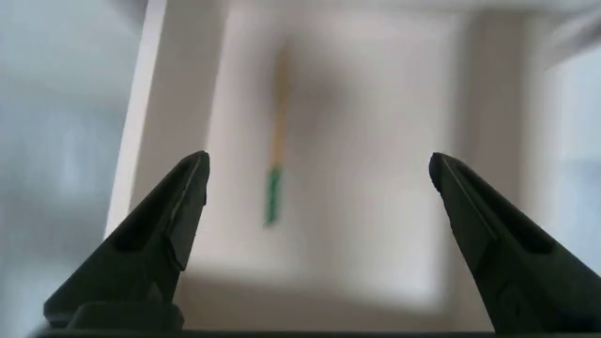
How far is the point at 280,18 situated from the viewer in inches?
16.07

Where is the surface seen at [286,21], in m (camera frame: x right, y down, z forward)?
(-0.016, -0.195, 0.408)

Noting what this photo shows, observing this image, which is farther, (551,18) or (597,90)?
(597,90)

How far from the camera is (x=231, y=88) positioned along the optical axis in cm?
40.9

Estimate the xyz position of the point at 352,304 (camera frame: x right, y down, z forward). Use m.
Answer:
(0.066, 0.169, 0.374)

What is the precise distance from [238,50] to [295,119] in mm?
122

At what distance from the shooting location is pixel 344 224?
1.265 ft

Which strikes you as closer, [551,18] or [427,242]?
[551,18]

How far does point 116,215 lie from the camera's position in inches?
10.05

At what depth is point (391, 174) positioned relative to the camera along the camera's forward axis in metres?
0.383

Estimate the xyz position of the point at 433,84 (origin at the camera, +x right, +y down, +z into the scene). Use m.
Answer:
(0.168, -0.104, 0.381)

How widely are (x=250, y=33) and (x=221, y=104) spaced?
0.341 ft

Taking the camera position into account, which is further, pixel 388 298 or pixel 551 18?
pixel 388 298

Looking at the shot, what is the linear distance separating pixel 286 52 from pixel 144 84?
19.7cm

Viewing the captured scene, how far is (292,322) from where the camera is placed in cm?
38.0

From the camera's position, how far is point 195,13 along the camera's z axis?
33.9 centimetres

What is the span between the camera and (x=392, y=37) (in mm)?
390

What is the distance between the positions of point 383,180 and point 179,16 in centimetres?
29.2

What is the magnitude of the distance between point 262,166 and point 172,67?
15.9cm

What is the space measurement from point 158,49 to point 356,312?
36.1 centimetres

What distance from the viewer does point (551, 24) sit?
22.7 centimetres
